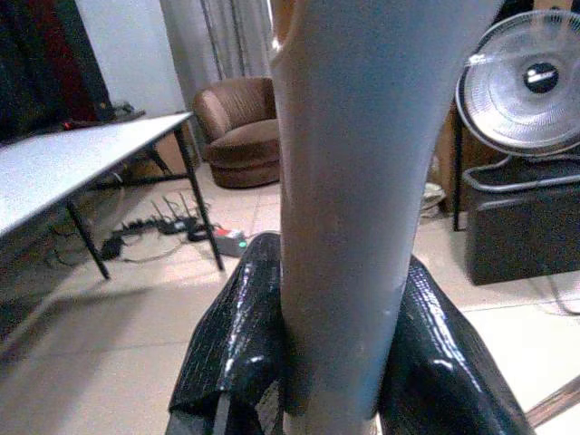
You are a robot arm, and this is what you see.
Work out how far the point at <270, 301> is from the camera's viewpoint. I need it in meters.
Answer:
0.063 m
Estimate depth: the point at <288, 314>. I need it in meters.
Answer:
0.063 m
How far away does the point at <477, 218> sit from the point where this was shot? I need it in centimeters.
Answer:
105.7 cm
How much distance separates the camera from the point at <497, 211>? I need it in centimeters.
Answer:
104.3 cm
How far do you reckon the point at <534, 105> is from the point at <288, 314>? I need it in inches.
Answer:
48.7 in
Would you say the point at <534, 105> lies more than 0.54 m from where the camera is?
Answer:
yes
